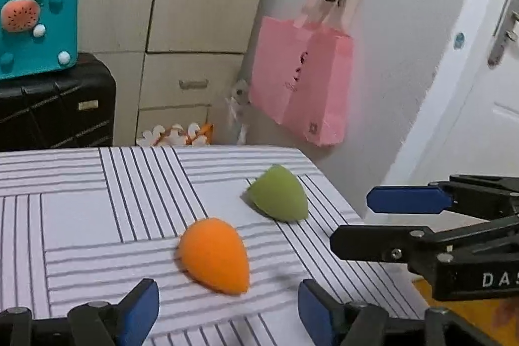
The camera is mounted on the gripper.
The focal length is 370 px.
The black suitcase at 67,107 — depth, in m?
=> Approximately 0.717 m
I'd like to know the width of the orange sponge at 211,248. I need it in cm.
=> Approximately 3.9 cm
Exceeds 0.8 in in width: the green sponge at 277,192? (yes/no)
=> Yes
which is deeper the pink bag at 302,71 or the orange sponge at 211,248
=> The pink bag
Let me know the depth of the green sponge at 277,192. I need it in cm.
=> Approximately 28.5 cm
